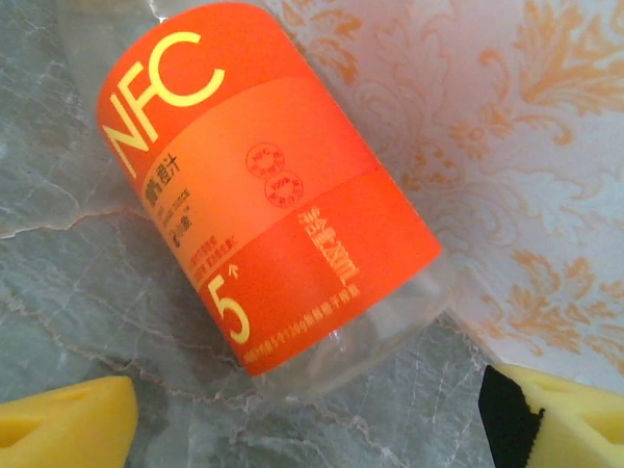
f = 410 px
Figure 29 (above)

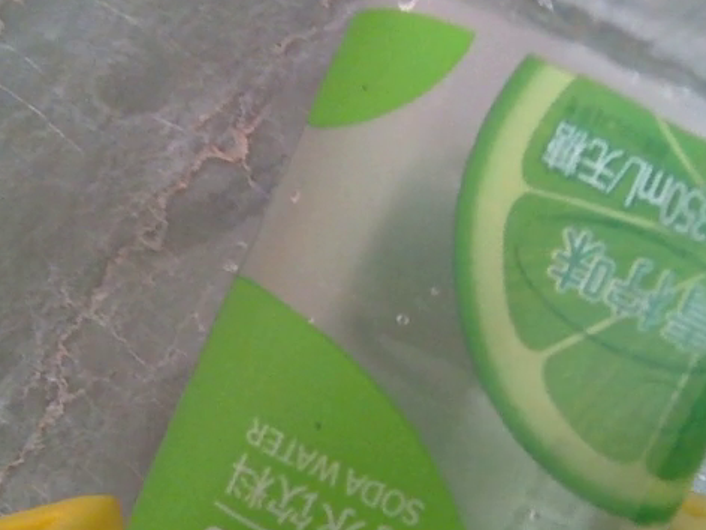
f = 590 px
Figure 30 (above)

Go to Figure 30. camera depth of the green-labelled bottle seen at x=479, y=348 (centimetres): 5.5
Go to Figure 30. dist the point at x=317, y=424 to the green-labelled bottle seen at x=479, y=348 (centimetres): 1.7
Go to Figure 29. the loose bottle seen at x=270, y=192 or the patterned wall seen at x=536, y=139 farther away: patterned wall
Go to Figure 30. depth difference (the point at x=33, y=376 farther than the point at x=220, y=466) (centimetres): 5.7
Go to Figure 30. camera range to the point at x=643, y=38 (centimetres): 10.7
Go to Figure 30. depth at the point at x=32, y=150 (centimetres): 11.4
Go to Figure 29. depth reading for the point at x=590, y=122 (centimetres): 10.3
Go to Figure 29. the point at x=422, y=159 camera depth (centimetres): 13.8
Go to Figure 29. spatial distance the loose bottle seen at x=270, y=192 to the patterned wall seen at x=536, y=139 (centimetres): 7.9
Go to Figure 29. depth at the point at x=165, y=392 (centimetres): 11.1
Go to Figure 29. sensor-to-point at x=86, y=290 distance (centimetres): 11.1
